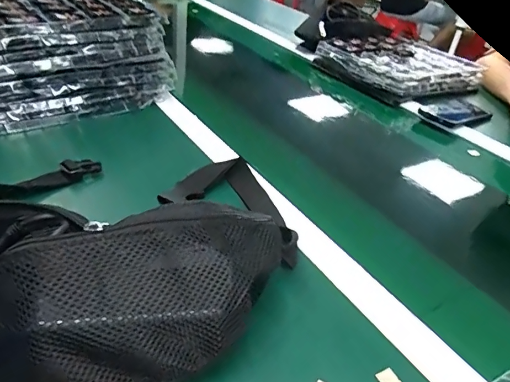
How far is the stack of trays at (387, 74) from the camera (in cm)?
100.2
